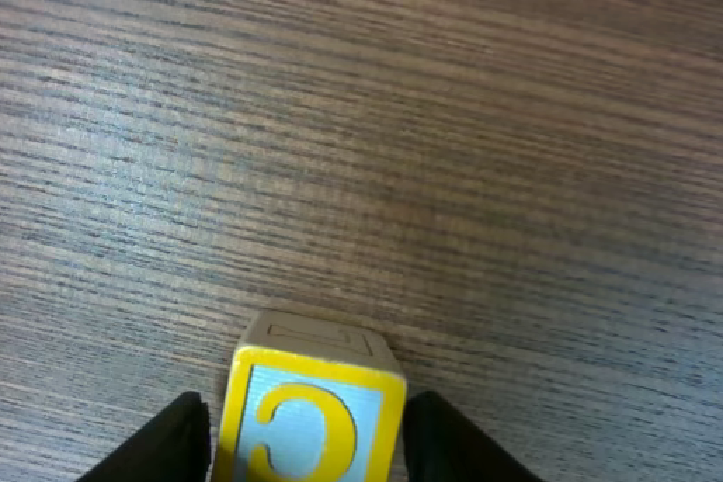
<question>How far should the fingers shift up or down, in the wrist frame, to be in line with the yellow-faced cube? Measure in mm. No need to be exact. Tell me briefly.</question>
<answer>A correction of 14 millimetres up.</answer>
